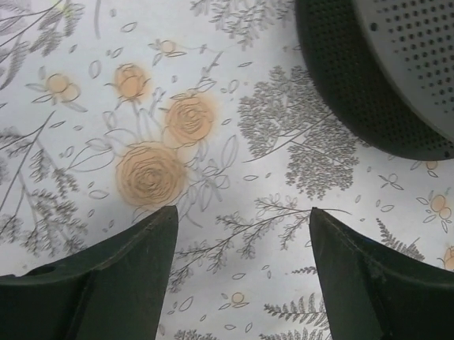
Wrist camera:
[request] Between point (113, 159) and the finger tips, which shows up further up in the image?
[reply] point (113, 159)
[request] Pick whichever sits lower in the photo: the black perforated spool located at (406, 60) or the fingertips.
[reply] the fingertips
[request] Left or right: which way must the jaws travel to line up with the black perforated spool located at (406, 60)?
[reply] right
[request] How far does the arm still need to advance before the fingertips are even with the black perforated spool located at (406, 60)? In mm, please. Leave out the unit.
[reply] 47
